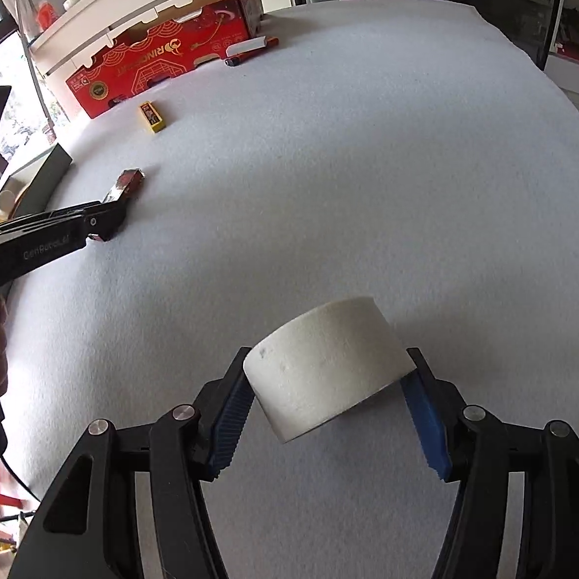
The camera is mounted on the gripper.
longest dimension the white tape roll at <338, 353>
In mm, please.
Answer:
~46mm
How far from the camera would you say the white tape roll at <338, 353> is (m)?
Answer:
~0.079m
